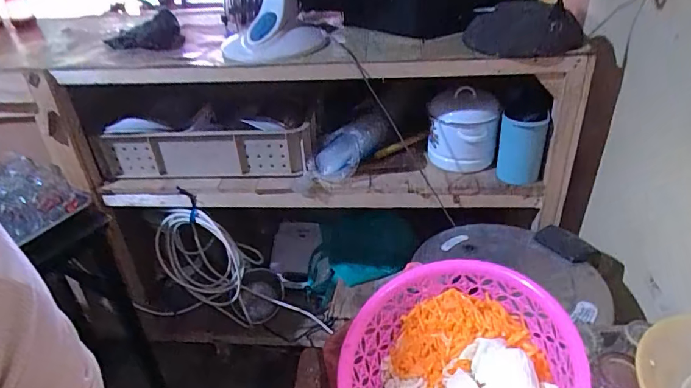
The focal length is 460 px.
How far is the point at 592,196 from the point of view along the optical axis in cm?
133.2

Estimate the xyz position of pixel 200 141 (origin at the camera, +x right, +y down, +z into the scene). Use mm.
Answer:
(-393, -143, 1249)

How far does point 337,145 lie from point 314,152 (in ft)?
0.213

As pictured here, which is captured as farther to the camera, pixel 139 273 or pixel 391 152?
pixel 139 273

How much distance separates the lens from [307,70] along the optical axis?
1038 millimetres

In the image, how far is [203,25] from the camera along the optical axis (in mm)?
1515

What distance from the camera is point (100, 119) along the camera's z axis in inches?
50.86

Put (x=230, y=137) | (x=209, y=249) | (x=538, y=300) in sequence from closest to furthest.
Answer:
(x=538, y=300) → (x=230, y=137) → (x=209, y=249)

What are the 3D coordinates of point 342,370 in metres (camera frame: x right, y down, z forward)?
(-0.004, 0.208, 0.540)

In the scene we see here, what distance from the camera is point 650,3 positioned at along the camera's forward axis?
1048mm

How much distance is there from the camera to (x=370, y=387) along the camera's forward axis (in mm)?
569

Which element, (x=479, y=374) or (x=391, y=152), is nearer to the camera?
(x=479, y=374)

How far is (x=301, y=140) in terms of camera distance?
1.200m

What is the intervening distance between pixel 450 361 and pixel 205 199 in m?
0.882

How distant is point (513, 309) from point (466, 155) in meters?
0.680

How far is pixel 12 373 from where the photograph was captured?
0.743 ft

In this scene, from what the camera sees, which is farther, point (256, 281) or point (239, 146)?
point (256, 281)

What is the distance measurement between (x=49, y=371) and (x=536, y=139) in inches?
45.21

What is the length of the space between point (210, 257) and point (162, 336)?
344 millimetres

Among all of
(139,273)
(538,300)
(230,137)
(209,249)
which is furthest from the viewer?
(139,273)

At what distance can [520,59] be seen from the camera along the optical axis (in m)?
1.007

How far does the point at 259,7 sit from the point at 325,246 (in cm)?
80.7

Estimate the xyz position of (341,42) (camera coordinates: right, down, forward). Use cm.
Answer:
(-1.1, -41.0, 124.7)
